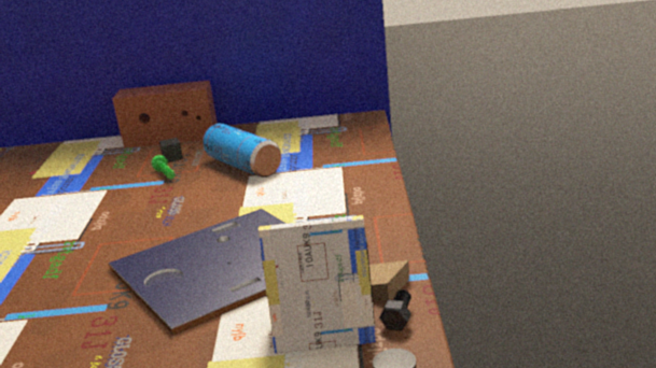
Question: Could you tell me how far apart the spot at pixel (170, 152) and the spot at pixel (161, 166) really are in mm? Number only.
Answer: 55

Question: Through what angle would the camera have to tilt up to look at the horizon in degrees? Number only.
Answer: 23

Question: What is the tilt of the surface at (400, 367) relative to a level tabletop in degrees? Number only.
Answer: 1

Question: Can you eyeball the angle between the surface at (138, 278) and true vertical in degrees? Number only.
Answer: 89

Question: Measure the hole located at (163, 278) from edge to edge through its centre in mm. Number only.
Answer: 42

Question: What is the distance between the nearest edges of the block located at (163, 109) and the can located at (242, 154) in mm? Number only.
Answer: 81

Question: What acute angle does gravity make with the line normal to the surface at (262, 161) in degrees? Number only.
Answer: 90

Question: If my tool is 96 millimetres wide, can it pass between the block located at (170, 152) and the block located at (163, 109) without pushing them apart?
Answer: no

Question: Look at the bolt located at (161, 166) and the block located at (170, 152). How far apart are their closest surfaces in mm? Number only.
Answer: 20

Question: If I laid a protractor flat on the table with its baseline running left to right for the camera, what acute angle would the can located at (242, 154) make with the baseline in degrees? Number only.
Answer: 50

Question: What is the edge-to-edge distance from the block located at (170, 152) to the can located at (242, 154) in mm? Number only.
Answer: 42

